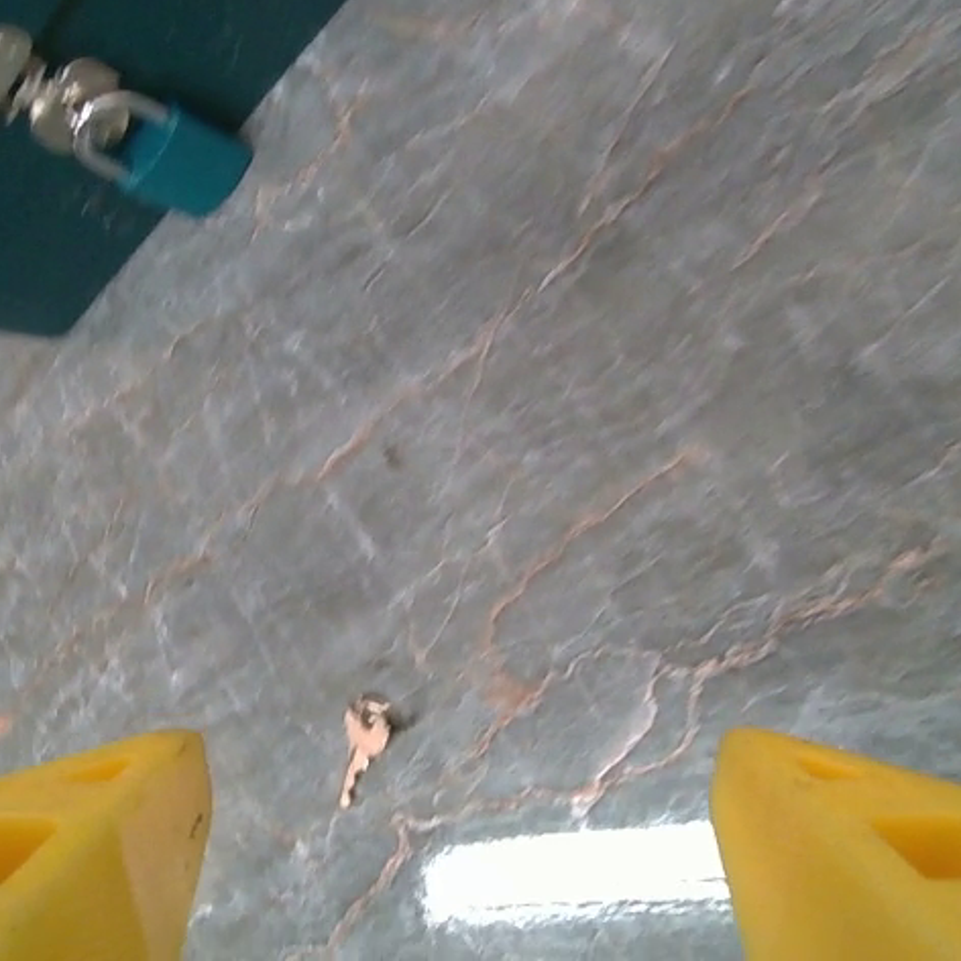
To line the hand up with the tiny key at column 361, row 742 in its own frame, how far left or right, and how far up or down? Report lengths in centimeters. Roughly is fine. The gripper should go 2 centimeters to the left and 8 centimeters down.
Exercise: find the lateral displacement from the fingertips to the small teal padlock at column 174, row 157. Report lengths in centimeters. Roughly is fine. From here, 7 centimeters to the left.
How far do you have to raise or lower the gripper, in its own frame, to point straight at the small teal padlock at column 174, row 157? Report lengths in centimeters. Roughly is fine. Shift 6 centimeters up.
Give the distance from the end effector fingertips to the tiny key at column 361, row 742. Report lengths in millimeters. Roughly 114 millimeters.
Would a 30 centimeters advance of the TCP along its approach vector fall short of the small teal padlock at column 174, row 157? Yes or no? no
